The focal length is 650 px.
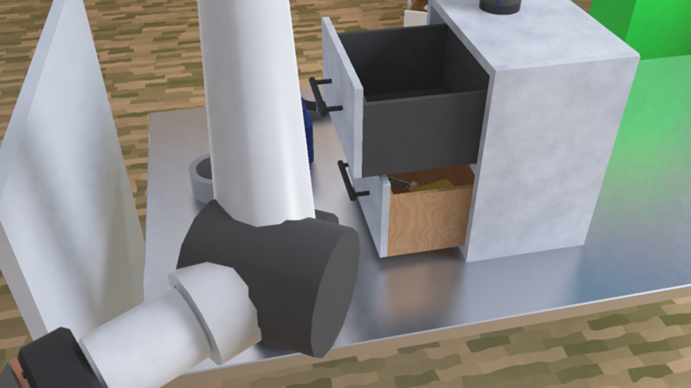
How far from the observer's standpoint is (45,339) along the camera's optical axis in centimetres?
45.5

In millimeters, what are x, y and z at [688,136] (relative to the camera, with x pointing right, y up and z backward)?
(733, 123, -1388)

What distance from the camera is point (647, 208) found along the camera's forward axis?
1196 millimetres

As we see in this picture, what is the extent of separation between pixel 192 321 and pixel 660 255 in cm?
90.2

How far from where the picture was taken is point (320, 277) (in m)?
0.459

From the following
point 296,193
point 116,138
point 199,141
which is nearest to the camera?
point 296,193

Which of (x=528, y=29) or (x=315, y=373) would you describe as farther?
(x=315, y=373)

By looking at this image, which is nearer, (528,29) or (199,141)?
(528,29)

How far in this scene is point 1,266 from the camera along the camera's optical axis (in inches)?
28.26

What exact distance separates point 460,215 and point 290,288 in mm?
629

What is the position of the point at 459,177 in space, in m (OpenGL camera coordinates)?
(0.217, 0.032, -1.241)

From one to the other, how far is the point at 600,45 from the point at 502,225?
311 millimetres

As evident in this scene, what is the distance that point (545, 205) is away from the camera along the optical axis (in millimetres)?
1040

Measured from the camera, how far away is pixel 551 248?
1106mm

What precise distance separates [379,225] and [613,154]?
0.593 meters

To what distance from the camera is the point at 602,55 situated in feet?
2.962

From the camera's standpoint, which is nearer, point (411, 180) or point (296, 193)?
point (296, 193)

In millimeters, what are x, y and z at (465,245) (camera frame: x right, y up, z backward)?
(199, -86, -1076)

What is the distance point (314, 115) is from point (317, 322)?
1024 millimetres

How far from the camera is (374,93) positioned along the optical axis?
1152 mm

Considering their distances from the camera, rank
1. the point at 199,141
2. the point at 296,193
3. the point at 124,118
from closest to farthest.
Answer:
the point at 296,193 < the point at 199,141 < the point at 124,118

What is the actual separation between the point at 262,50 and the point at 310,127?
733mm

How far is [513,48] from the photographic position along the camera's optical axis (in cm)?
92.2
